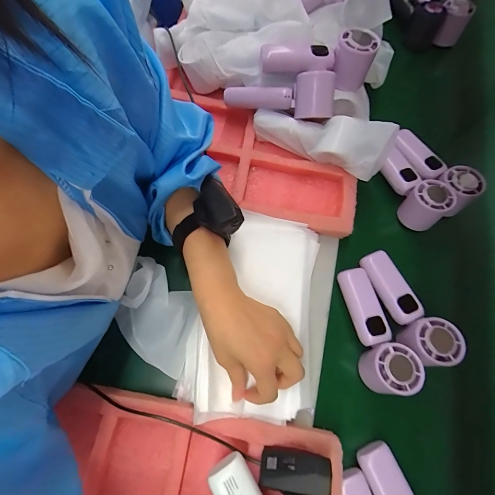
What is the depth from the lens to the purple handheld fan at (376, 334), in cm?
34.2
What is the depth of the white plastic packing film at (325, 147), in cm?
39.2
